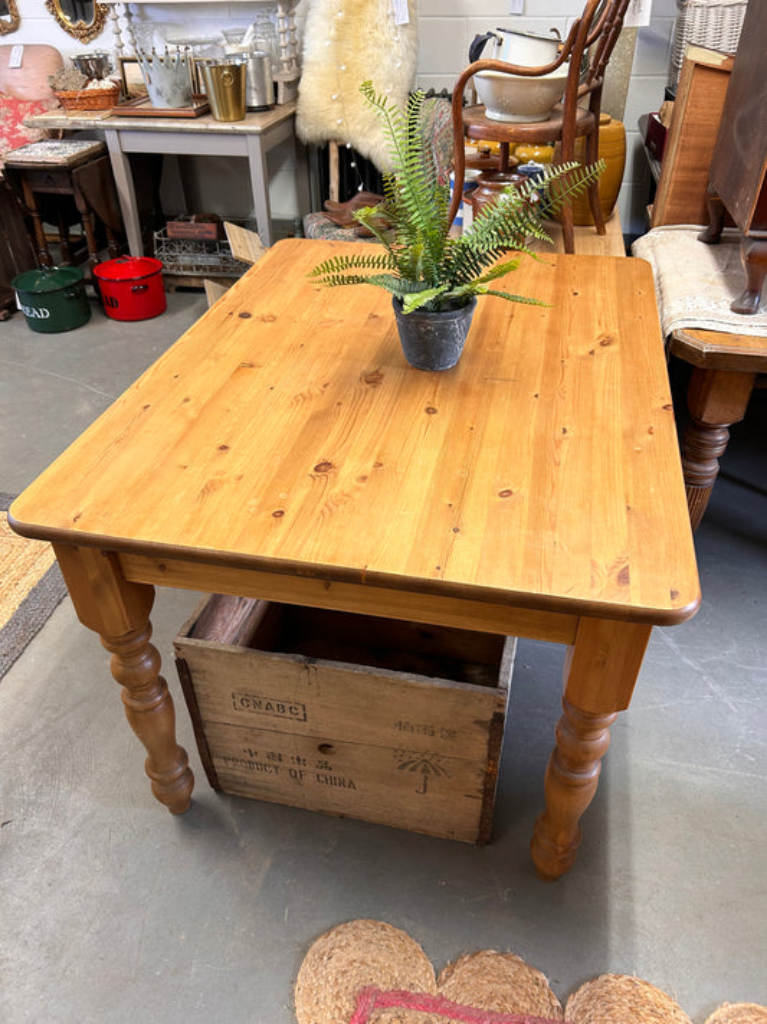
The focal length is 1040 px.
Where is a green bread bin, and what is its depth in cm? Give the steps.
Position in the image: (52, 298)
Opposite edges: (12, 281), (89, 316)
Size in pixels = sqrt((89 - 12)^2 + (316 - 281)^2) = 85 px
Actual size ≈ 30.4 cm
Depth = focal length * actual size / size in pixels = 1040 * 30.4 / 85 = 372.0 cm
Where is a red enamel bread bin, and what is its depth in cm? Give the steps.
Position in the image: (131, 287)
Opposite edges: (94, 270), (167, 303)
Size in pixels = sqrt((167 - 94)^2 + (303 - 270)^2) = 80 px
Actual size ≈ 29.4 cm
Depth = focal length * actual size / size in pixels = 1040 * 29.4 / 80 = 382.2 cm
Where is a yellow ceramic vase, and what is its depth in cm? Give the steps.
Position in the image: (610, 169)
Opposite edges: (589, 223), (615, 121)
Size in pixels = sqrt((615 - 589)^2 + (223 - 121)^2) = 105 px
Actual size ≈ 34.2 cm
Depth = focal length * actual size / size in pixels = 1040 * 34.2 / 105 = 338.7 cm
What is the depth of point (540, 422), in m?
1.923
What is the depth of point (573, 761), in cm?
186.5
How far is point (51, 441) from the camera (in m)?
3.111
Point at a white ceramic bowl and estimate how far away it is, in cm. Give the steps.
Position in the image: (520, 94)
Opposite edges: (478, 95), (563, 92)
Size in pixels = sqrt((563 - 478)^2 + (95 - 92)^2) = 85 px
Actual size ≈ 23.1 cm
Depth = focal length * actual size / size in pixels = 1040 * 23.1 / 85 = 282.6 cm
